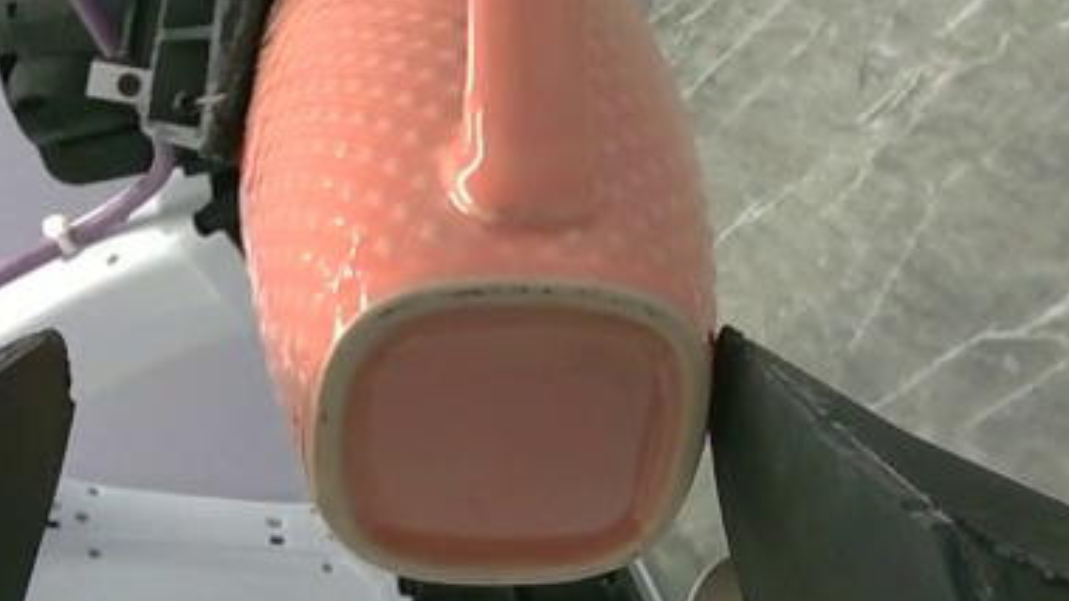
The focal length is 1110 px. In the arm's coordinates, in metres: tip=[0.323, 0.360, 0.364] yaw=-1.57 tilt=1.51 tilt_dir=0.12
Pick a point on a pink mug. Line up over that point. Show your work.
Pink mug: pixel (478, 241)
Where the gripper would land: right of the picture
Gap right in the picture: about 0.035 m, after correcting for the viewing angle (in raw pixels, the point is left of the landing spot)
Gap up in the picture: about -0.002 m
Picture right, in the arm's axes = (cos(yaw), sin(yaw)) = (cos(-1.57), sin(-1.57)) = (0.001, -1.000)
Picture up, in the arm's axes = (-sin(yaw), cos(yaw)) = (1.000, 0.001)
Move = gap right * picture right + gap up * picture up = 0.035 * (0.001, -1.000) + (-0.002) * (1.000, 0.001) = (-0.002, -0.035) m
Target = tip + move = (0.323, 0.360) + (-0.002, -0.035) = (0.321, 0.325) m
Distance to move = sqrt((-0.002)^2 + (-0.035)^2) = 0.035 m
Lined up to begin with (within 0.02 m)? 0.035 >= 0.02, so no
